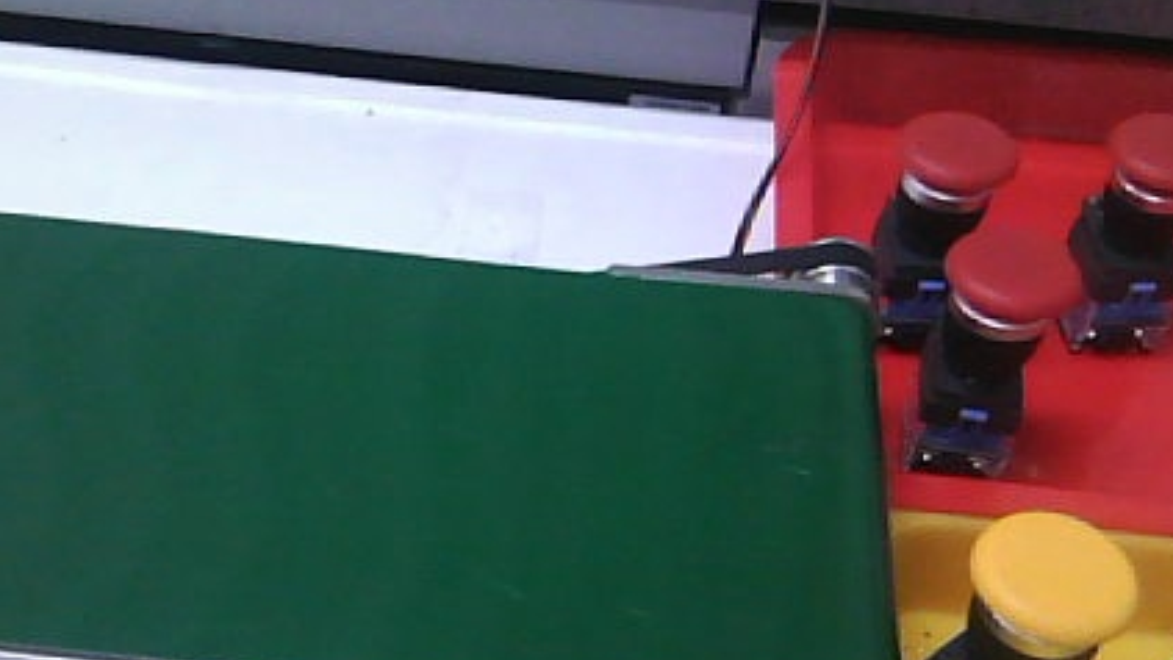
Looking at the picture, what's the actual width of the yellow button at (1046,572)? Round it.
4 centimetres
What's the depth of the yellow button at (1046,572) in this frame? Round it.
32 centimetres
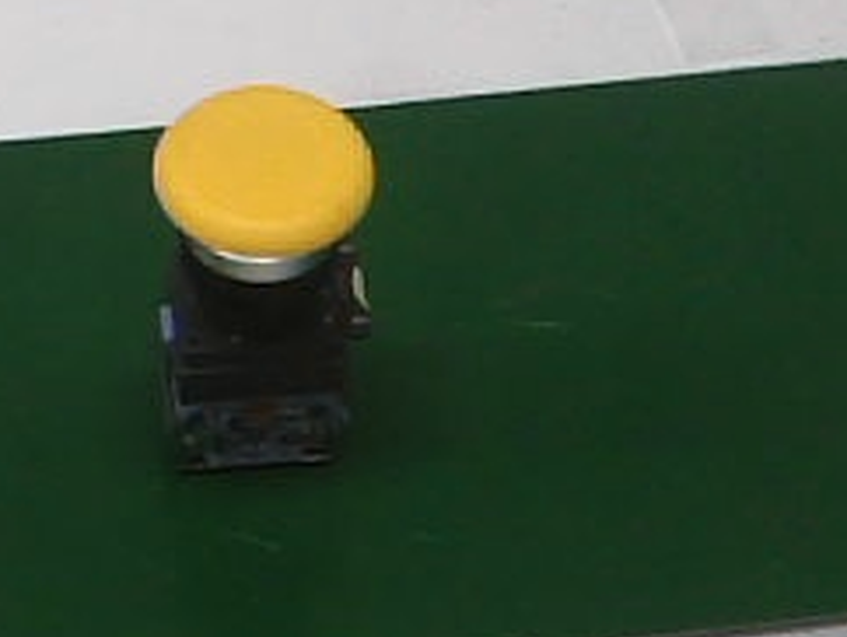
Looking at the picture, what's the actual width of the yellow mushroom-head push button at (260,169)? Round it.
3 centimetres
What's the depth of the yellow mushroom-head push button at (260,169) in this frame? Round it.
28 centimetres
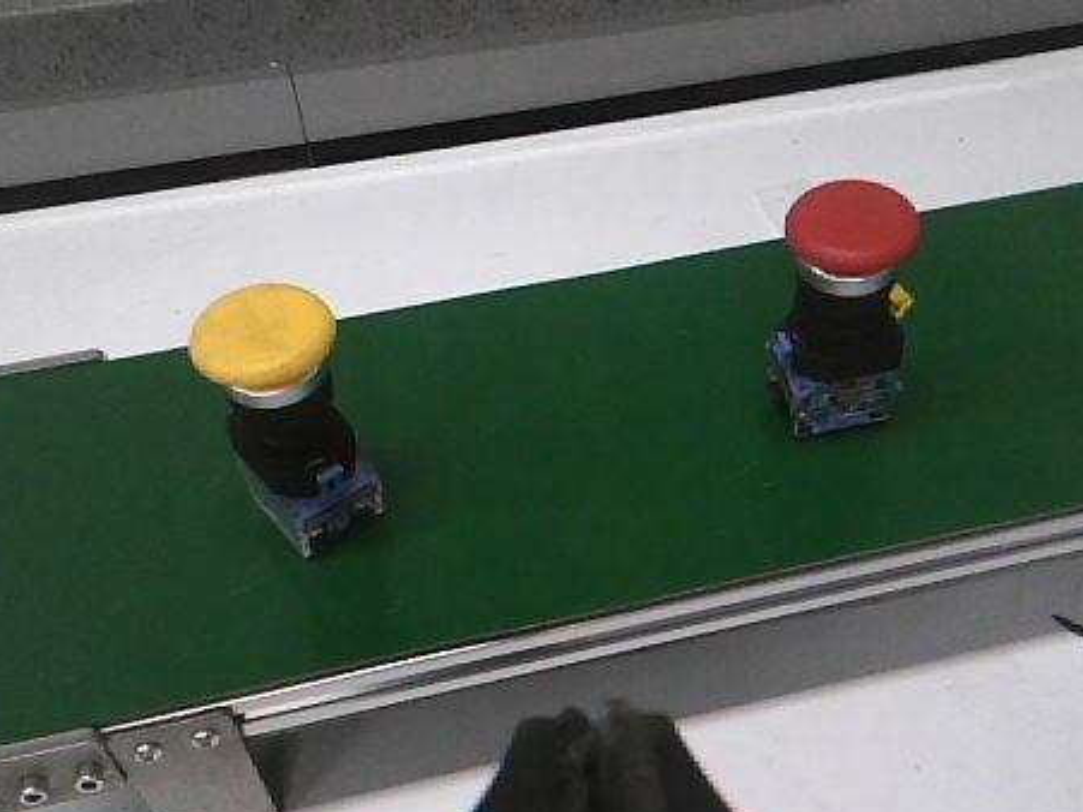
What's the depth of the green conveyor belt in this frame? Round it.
36 centimetres
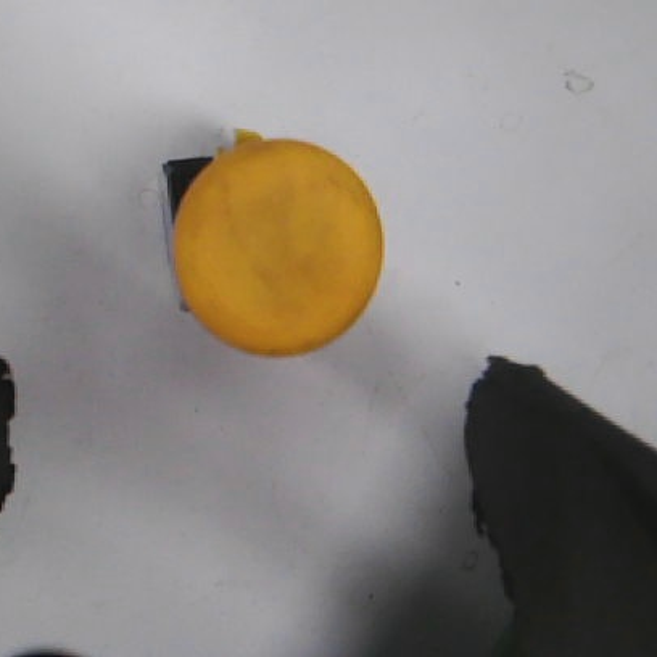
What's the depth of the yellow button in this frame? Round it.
14 centimetres
